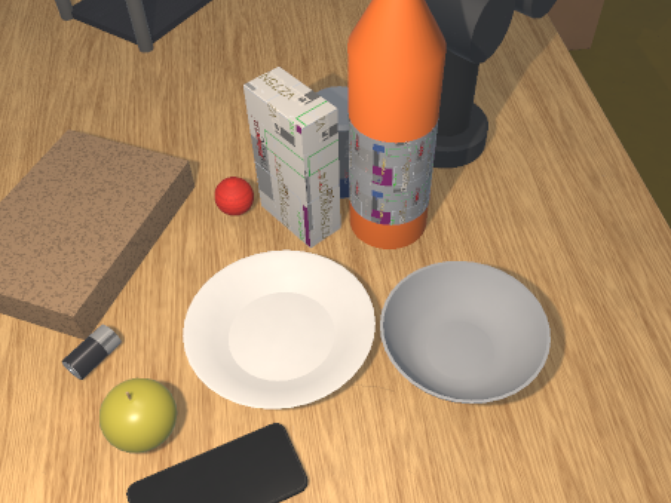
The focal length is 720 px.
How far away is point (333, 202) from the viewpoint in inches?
30.32

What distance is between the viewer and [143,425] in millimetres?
607

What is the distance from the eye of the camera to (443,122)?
2.759 ft

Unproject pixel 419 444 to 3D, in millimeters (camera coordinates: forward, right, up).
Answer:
(641, 76, -175)

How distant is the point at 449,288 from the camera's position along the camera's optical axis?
727mm

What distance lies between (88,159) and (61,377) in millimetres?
260

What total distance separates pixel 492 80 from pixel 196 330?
21.43 inches

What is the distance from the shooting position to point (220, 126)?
928mm

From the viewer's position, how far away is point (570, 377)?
2.232ft

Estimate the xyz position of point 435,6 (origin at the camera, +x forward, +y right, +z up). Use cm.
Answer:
(73.4, 10.3, 25.0)

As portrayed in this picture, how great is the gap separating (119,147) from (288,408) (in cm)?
37.6

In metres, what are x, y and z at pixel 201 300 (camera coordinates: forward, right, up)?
(0.725, -0.134, -0.049)

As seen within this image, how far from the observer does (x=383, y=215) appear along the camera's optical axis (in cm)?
75.0

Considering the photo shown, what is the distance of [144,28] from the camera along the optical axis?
3.302 ft

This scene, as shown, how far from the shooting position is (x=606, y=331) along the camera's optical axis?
2.340 feet
